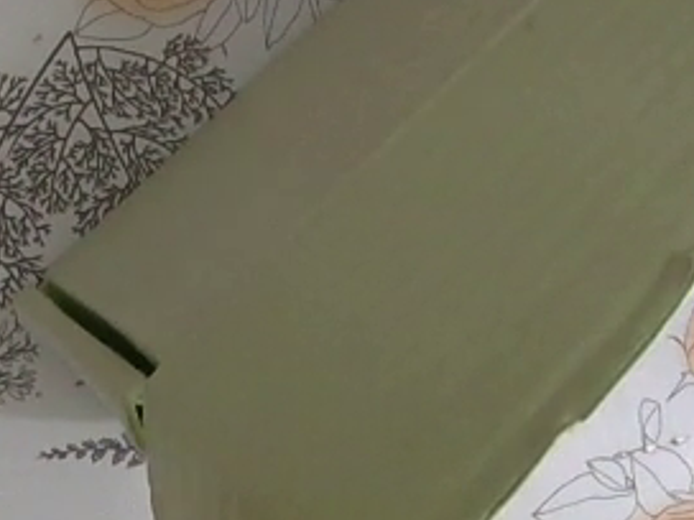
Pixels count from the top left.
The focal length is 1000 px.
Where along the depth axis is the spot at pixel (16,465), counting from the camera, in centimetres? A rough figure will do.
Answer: ~20 cm
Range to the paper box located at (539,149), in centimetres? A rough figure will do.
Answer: ~10 cm
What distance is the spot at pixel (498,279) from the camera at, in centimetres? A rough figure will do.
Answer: ~9 cm
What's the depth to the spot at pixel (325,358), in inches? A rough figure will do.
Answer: ~4 in
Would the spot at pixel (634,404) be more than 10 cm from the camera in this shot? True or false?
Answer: true
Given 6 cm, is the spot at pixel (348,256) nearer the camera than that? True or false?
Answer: false
